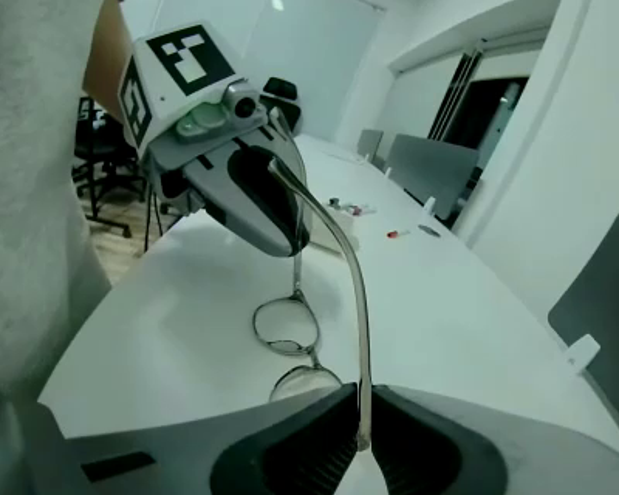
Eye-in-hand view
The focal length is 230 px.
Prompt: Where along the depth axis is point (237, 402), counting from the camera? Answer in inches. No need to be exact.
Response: 5

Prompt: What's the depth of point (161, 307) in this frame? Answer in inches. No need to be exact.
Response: 7

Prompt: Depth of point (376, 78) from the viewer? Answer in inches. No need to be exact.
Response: 87

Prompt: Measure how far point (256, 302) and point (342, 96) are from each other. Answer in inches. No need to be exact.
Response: 108

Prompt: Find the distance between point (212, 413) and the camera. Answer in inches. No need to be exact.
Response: 5

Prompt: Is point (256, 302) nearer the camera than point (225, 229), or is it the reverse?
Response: point (256, 302)

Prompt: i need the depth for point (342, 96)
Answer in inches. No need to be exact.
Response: 92

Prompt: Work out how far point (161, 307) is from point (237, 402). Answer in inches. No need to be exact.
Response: 4

